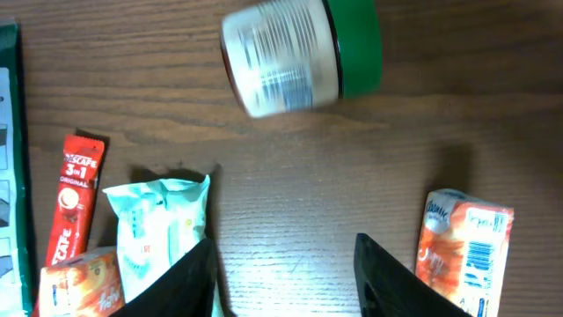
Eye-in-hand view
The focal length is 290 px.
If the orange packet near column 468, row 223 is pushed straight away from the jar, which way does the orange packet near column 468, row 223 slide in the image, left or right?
right
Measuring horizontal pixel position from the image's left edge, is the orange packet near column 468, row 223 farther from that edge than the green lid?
yes
